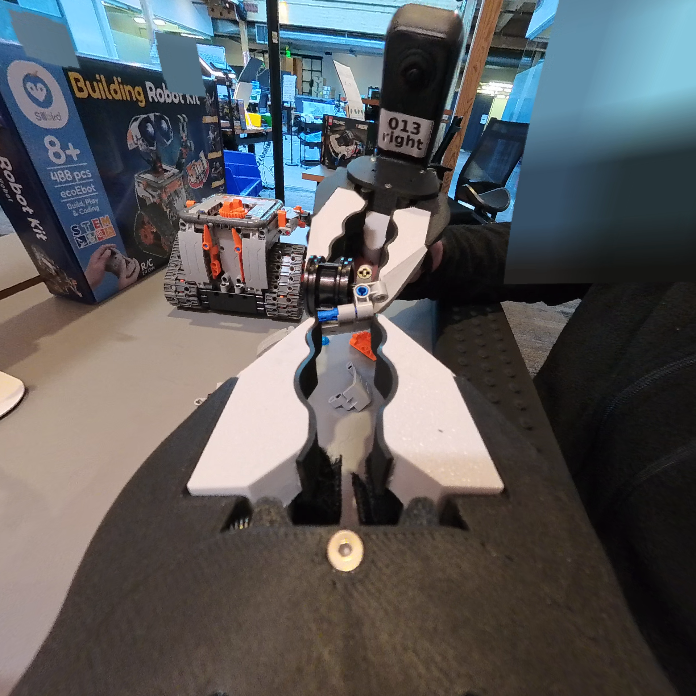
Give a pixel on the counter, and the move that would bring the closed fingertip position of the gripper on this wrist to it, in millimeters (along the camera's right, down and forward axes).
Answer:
(94, 376), offset (-230, 42, 113)

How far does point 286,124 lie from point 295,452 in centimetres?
594.6

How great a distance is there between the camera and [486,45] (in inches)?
110.38

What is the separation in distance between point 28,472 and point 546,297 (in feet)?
1.791

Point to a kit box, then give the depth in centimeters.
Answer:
(94, 169), 30.6 centimeters

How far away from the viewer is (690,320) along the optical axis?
7.59 inches

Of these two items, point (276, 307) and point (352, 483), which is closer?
point (352, 483)

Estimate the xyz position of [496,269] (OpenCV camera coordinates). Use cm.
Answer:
(18.5, -9.8, 36.2)

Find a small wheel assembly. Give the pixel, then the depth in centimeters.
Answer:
(339,290), 13.6 centimeters

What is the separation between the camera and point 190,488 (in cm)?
6.2

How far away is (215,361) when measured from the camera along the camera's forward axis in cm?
29.7

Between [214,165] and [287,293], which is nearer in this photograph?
[287,293]

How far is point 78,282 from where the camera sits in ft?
1.071

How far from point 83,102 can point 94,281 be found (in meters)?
0.173

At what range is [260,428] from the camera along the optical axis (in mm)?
76

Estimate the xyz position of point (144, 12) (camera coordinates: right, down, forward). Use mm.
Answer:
(-3361, -5540, 4822)

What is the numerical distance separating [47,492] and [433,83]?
0.359m

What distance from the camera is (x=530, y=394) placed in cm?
27.7

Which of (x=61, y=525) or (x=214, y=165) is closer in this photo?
(x=61, y=525)

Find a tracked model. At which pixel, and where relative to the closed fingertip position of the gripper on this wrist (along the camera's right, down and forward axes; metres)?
(233, 260), offset (-0.127, -0.082, 0.172)

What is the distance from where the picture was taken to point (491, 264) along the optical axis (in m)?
0.359
